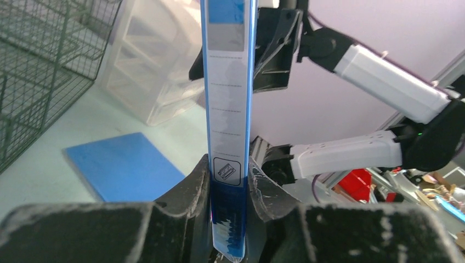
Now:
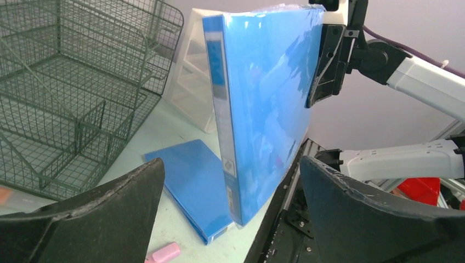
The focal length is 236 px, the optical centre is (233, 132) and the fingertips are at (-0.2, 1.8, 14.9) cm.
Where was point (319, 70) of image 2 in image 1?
[266, 55]
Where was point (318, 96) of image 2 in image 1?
[267, 86]
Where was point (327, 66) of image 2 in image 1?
[276, 52]
